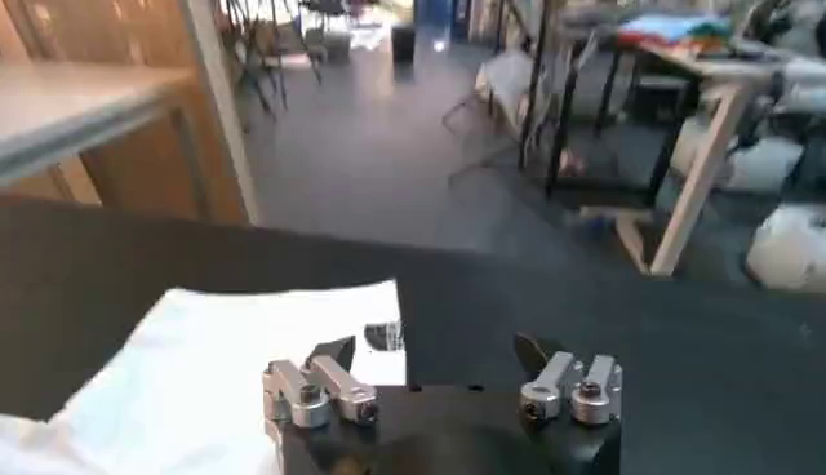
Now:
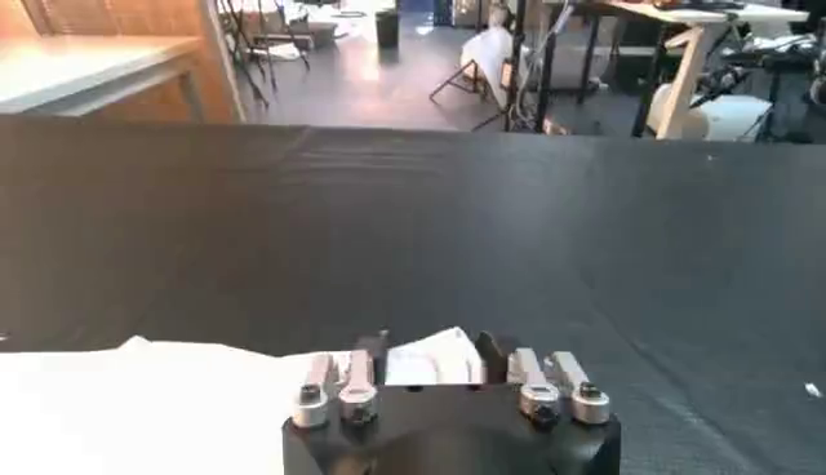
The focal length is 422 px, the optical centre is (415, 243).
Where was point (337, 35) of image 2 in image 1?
[352, 47]
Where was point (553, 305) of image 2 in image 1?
out of view
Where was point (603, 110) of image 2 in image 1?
[621, 143]
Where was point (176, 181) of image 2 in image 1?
[93, 341]
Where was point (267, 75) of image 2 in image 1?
[278, 88]
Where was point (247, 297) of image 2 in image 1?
out of view
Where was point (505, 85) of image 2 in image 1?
[522, 115]
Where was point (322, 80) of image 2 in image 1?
[332, 95]
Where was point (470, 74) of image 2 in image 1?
[485, 97]
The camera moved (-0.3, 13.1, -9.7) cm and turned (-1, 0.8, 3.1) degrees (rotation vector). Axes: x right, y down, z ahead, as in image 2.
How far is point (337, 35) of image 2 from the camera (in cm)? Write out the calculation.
In image 1: (352, 47)
Lens distortion: small
Without the rotation = (352, 47) rotated by (1, -0.8, -3.1) degrees = (335, 41)
Disparity in y = 41 − 35 = 6 px, too small to triangulate
Estimated depth ≈ 518.0 cm
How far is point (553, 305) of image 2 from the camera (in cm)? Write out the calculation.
In image 1: out of view, so can't triangulate
Estimated depth ≈ 24.4 cm
